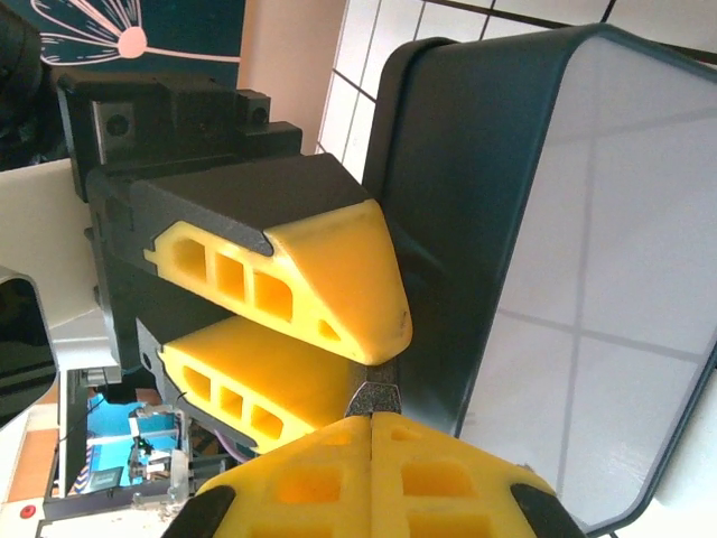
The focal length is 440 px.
Operator: Estimate the camera's range to the spot at 22,141.
a. 0.163 meters b. 0.235 meters
Robot: a.
Operator: Taking 0.13 meters as the threshold, is the spot at 354,288 beyond it from the camera?
a. No b. Yes
Robot: a.
Operator: Estimate the real-world distance between the spot at 168,231 and the spot at 22,141.
a. 0.037 meters b. 0.062 meters c. 0.105 meters d. 0.022 meters
Robot: c.
